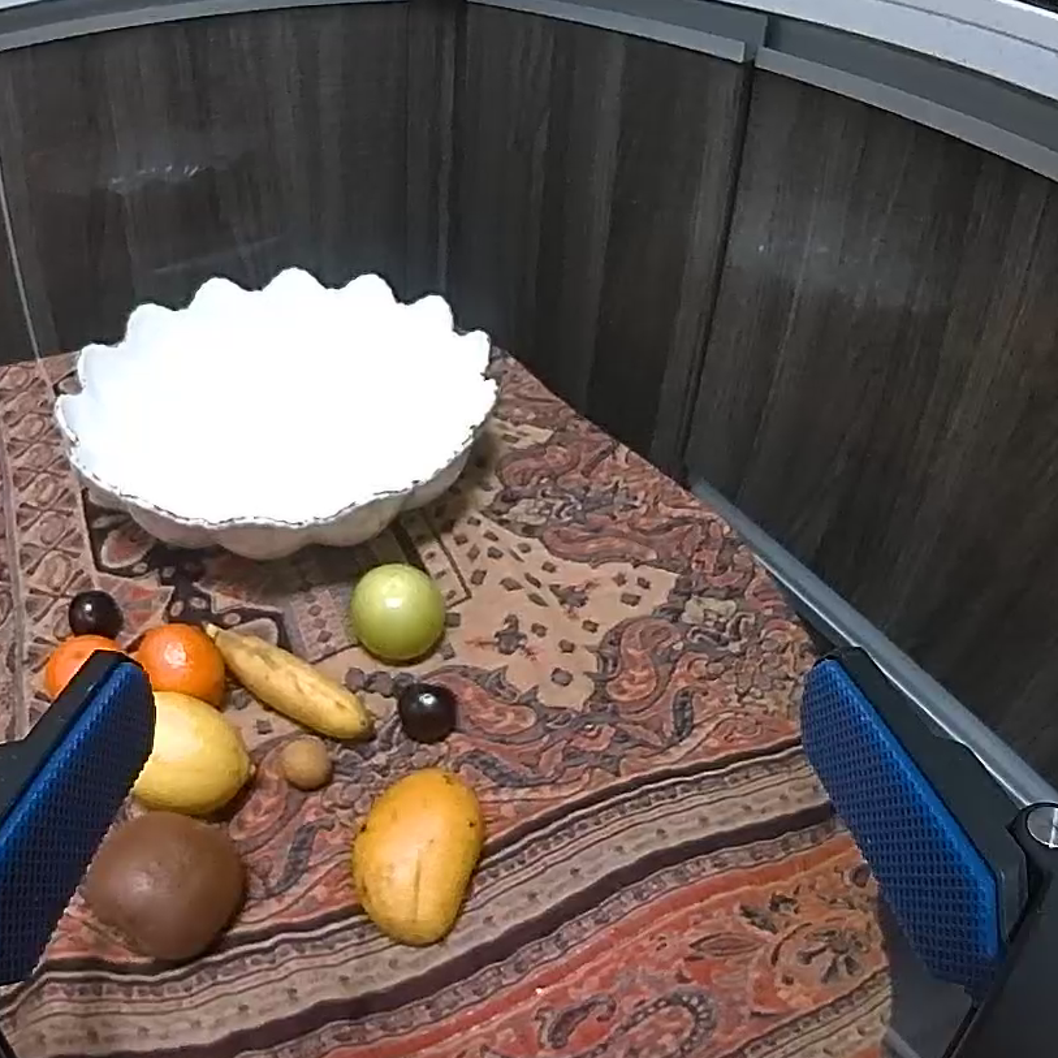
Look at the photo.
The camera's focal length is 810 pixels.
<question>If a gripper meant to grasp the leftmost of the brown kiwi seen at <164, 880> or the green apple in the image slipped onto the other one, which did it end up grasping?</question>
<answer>the green apple</answer>
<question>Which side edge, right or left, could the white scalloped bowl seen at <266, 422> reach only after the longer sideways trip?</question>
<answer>right</answer>
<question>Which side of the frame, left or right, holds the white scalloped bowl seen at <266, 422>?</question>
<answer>left</answer>
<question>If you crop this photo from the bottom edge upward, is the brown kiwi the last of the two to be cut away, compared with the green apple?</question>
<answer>no</answer>
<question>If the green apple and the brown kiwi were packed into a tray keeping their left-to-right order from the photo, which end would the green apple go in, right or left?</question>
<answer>right</answer>
